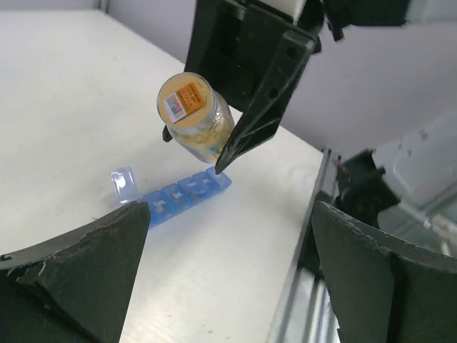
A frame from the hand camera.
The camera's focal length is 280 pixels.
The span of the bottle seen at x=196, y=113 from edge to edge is two inches.
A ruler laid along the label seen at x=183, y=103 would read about one inch.
